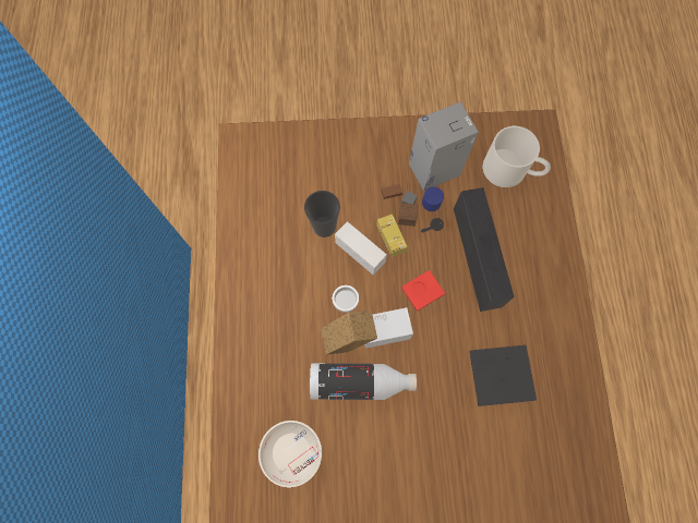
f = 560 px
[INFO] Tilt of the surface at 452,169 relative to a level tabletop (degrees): 90 degrees
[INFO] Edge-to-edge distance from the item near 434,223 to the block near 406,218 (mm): 15 mm
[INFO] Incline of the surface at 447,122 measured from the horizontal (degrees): 0 degrees
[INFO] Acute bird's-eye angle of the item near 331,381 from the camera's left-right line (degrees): 1 degree
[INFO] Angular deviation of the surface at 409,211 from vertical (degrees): 90 degrees
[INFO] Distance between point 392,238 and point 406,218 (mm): 50 mm
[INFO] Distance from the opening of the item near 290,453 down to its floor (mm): 25 mm
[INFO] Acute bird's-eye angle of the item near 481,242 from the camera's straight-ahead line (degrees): 10 degrees
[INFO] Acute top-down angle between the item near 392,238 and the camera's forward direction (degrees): 22 degrees
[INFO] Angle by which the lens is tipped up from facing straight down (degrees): 17 degrees
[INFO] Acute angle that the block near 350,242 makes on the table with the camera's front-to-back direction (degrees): 48 degrees
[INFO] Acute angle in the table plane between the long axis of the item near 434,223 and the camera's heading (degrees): 47 degrees
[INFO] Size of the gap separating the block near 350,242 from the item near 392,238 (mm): 16 mm
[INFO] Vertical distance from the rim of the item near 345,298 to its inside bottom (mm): 19 mm
